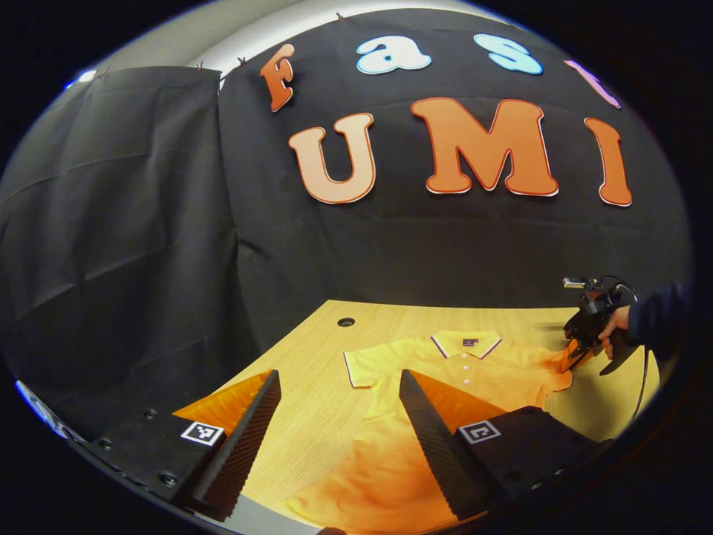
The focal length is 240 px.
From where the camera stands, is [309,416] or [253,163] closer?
[309,416]

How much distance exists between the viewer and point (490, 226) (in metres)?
0.590

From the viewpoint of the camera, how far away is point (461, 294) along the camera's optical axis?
0.702 m

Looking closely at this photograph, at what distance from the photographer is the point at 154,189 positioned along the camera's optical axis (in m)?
0.571

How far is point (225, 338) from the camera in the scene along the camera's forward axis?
2.650 ft

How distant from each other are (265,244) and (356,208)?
390 mm

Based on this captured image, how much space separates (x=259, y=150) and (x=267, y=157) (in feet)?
0.174

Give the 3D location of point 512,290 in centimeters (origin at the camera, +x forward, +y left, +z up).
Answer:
(62.7, -49.0, -7.9)

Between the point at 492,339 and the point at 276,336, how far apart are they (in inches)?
31.66

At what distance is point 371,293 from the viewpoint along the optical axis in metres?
0.843

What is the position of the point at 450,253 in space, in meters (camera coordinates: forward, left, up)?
(0.673, -0.282, 0.047)

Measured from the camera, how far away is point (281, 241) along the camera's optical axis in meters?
0.862

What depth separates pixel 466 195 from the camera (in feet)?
1.923

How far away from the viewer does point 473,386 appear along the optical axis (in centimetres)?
37.9

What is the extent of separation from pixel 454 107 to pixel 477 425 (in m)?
0.759

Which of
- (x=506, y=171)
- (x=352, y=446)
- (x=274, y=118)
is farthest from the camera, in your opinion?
(x=274, y=118)

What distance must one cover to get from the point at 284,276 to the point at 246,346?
39.2 cm

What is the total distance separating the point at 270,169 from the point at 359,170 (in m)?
0.369

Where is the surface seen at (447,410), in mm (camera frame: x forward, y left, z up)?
(94, -48, -82)

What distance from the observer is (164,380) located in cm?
55.6

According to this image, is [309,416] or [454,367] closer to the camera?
[309,416]

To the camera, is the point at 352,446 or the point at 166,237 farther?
the point at 166,237

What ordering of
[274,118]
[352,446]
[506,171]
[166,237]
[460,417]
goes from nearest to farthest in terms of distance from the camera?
[460,417] → [352,446] → [506,171] → [166,237] → [274,118]
